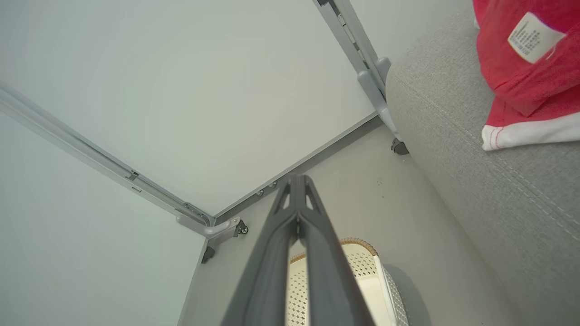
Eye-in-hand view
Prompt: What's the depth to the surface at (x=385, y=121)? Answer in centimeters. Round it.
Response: It's roughly 75 cm from the lens.

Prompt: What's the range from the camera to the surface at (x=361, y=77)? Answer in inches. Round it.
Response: 29 in or so.

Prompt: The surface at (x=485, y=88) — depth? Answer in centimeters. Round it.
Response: About 25 cm.

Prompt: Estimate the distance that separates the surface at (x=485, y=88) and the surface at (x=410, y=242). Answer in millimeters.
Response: Roughly 402 mm in a straight line.

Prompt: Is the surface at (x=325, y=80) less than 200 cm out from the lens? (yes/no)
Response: Yes

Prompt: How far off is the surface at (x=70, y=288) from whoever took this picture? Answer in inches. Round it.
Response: About 24 in from the camera.

